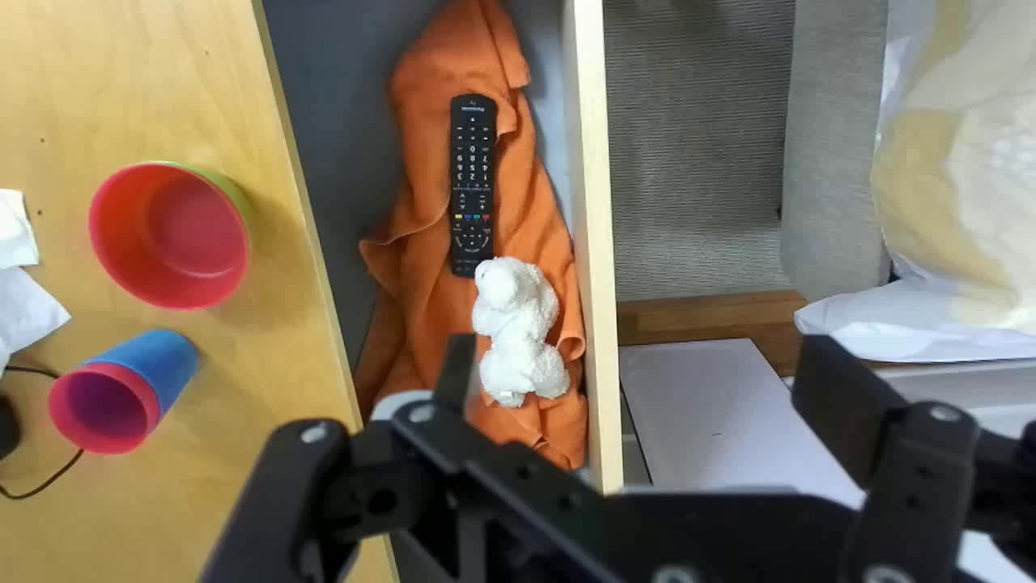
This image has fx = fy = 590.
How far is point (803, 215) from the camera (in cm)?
105.2
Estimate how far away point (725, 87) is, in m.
1.210
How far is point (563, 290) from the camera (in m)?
0.739
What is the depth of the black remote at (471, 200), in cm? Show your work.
True span ≈ 21.1 cm
Edges: (470, 277), (473, 94)
Apparent span = sqrt((473 - 470)^2 + (277 - 94)^2) = 183 px
Depth = focal length * true span / apparent span = 590 * 21.1 / 183 = 68.0 cm
